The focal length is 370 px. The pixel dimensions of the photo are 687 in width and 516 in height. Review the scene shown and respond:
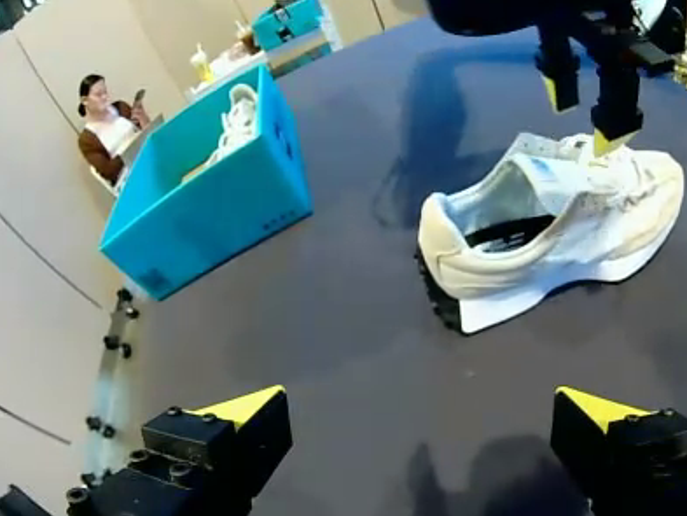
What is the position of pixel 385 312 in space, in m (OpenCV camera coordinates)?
(0.041, 0.054, 0.366)

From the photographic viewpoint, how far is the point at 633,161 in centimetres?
24.2

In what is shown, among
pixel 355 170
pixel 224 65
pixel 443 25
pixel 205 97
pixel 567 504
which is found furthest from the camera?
pixel 224 65

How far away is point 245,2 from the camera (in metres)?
1.930

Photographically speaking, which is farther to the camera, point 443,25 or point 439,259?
point 439,259

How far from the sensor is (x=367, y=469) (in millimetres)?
280

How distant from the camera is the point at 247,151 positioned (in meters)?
0.420

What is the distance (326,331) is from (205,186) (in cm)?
23.3

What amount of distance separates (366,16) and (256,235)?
2.125 m

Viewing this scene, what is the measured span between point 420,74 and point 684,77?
2.132m

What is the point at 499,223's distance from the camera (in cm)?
31.4

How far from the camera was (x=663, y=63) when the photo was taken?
0.097 metres

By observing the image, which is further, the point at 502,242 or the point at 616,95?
the point at 502,242

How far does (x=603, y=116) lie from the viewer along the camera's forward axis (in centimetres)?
16.5

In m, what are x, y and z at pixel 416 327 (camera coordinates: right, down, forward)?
(0.068, 0.066, 0.341)

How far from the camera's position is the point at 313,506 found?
0.907 feet

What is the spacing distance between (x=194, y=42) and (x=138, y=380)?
243.5 centimetres

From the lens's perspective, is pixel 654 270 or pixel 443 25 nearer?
pixel 443 25

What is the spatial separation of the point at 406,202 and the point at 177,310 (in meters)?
0.369

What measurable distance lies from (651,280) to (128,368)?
222.5 cm

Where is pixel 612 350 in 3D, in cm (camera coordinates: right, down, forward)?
(21.9, 8.0, 24.1)

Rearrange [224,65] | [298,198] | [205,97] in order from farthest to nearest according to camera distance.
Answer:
[224,65] > [205,97] > [298,198]

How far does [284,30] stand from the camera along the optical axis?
1.461 meters
